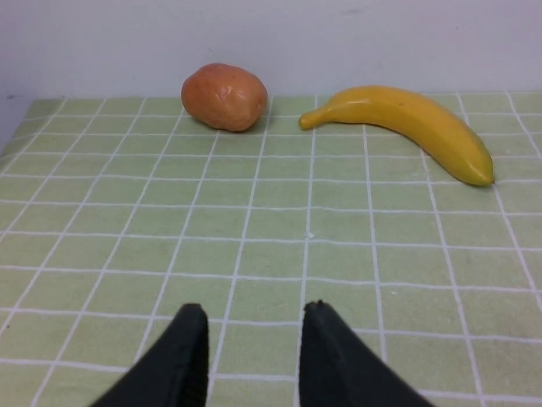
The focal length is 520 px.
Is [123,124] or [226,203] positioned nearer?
[226,203]

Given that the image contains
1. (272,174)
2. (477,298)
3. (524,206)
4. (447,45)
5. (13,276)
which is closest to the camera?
(477,298)

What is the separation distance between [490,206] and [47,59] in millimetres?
440

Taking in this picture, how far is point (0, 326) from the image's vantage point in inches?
12.20

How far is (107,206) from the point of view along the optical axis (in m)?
0.404

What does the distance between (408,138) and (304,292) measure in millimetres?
203

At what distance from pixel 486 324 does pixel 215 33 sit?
357 mm

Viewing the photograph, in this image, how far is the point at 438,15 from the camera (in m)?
0.491

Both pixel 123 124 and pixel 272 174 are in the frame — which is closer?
pixel 272 174

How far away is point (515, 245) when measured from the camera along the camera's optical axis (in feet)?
1.152

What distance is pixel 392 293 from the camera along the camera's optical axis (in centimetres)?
32.1

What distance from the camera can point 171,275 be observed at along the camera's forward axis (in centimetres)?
34.1

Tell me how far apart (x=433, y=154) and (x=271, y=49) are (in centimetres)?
19.1

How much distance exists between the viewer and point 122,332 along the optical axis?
11.95 inches

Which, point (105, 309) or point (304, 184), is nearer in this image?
point (105, 309)

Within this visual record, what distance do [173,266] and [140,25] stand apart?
27.3 cm

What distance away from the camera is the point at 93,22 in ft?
1.657

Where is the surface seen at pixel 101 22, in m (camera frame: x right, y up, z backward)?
(-0.164, 0.175, -0.505)

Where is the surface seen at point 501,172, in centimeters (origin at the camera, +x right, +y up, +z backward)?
(17.8, 2.4, -41.9)

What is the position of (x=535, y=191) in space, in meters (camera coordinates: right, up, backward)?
(0.193, 0.009, -0.396)

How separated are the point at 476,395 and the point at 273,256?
14.5cm

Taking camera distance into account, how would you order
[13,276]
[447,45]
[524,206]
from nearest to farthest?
[13,276] → [524,206] → [447,45]

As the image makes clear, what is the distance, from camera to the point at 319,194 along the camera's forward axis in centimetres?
40.6
